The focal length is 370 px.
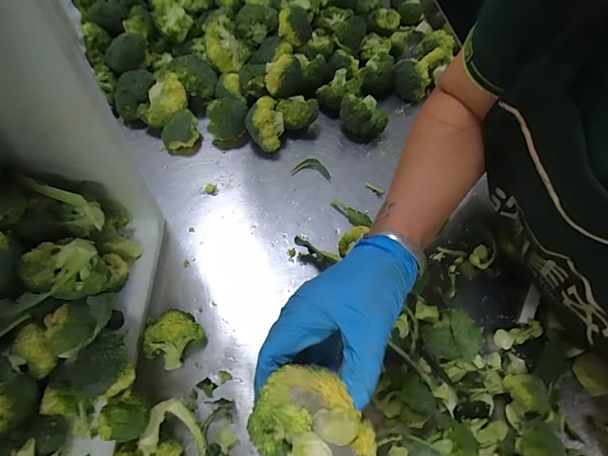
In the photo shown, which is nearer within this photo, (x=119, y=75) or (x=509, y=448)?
(x=509, y=448)

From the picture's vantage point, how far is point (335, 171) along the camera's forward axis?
0.537 metres

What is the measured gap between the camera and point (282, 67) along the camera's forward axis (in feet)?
1.694

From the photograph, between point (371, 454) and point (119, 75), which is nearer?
point (371, 454)

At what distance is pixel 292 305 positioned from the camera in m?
0.251

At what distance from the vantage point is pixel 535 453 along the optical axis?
1.118ft

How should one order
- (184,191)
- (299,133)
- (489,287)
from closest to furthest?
(489,287) → (184,191) → (299,133)

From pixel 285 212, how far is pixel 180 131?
0.181 m

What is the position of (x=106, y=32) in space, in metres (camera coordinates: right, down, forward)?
(-0.298, -0.295, 0.559)

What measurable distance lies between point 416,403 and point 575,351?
21.1 centimetres

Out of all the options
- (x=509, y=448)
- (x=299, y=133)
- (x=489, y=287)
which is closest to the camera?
(x=509, y=448)

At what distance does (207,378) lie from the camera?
1.299 feet

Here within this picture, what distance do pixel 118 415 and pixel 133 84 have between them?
42.2 centimetres

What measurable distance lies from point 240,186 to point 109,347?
26.2 cm

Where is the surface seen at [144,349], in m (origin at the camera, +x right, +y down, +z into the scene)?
(-0.169, 0.128, 0.392)

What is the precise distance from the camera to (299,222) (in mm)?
497

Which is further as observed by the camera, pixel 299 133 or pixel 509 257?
pixel 299 133

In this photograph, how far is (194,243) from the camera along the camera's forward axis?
1.565ft

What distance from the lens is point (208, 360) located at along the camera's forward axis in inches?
16.14

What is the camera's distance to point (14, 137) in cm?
31.5

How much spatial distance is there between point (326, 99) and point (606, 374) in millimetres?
490

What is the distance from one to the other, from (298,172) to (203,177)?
135 mm

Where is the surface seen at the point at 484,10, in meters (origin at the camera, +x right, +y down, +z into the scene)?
(0.150, -0.181, 0.308)
